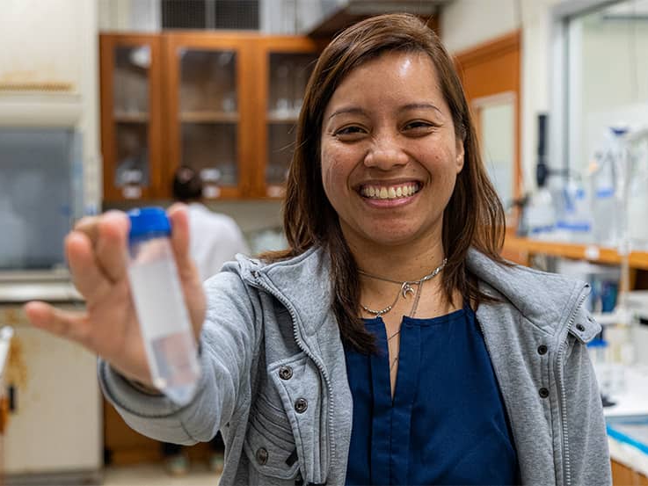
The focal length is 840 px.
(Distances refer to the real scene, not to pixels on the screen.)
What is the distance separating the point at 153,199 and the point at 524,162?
7.99 ft

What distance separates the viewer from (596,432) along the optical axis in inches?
48.1

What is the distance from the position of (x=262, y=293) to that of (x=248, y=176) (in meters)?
3.91

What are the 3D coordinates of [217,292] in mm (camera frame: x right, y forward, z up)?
(-144, 1138, -67)

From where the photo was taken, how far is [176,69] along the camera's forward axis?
4.92m

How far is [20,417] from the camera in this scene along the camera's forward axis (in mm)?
4209

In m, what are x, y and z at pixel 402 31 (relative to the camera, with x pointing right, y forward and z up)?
(0.11, 1.23, 0.31)

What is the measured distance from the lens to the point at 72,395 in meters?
4.25

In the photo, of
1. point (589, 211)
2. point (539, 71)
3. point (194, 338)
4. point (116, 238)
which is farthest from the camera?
point (539, 71)

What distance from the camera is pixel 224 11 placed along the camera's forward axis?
5244 mm

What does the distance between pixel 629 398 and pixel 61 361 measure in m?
2.81

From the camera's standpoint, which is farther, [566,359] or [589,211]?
[589,211]

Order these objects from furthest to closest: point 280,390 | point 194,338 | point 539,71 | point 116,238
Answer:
point 539,71 → point 280,390 → point 194,338 → point 116,238

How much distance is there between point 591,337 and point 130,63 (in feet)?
13.5

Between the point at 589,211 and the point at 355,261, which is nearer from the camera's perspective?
the point at 355,261

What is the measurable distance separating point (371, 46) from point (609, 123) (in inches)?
98.7

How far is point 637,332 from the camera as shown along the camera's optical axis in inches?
111

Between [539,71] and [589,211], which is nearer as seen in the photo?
[589,211]

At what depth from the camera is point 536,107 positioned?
370 cm

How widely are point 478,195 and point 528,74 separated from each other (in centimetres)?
256

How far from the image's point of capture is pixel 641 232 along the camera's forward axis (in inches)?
109

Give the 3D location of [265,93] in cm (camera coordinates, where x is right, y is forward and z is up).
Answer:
(-35, 502, 89)

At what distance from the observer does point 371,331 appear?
1.22m
